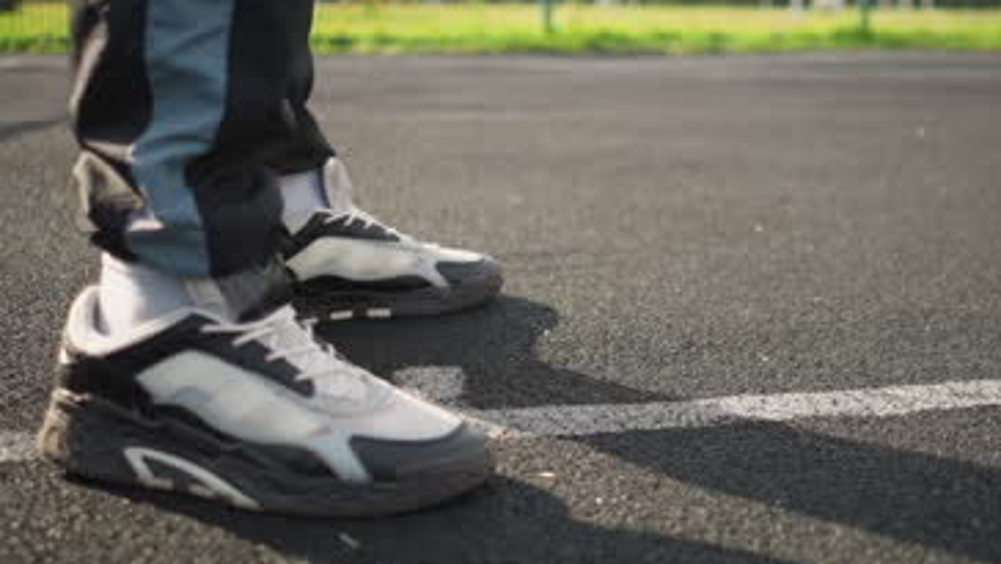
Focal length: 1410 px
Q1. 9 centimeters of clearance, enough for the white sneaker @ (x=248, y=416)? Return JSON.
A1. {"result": false}

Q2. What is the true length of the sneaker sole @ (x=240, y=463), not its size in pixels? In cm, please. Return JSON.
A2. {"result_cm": 28.5}

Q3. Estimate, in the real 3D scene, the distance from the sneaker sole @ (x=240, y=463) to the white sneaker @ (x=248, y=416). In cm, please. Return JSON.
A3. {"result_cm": 3.0}

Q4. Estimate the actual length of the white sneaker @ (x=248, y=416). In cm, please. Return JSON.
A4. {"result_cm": 28.5}

